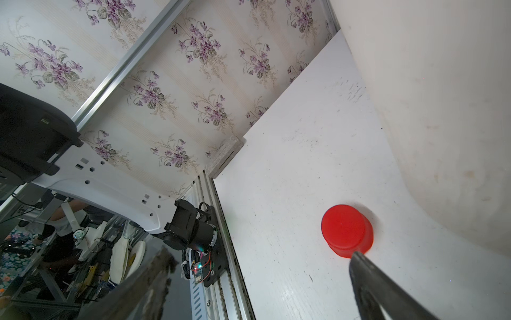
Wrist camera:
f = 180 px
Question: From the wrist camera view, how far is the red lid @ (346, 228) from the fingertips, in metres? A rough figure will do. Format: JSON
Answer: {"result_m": 0.22}

